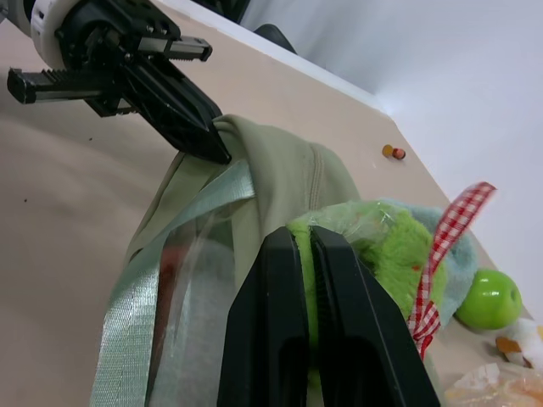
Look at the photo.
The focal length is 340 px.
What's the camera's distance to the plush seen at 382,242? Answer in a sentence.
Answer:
The estimated depth of the plush seen at 382,242 from the camera is 105 millimeters.
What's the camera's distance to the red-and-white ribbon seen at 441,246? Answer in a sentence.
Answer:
The estimated depth of the red-and-white ribbon seen at 441,246 from the camera is 119 millimeters.
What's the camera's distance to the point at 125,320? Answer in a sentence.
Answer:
The estimated depth of the point at 125,320 from the camera is 137 millimeters.
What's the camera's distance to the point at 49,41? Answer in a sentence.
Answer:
The estimated depth of the point at 49,41 from the camera is 184 millimeters.
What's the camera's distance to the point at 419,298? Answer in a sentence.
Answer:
The estimated depth of the point at 419,298 from the camera is 109 millimeters.
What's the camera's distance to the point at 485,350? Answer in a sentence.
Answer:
The estimated depth of the point at 485,350 from the camera is 370 millimeters.
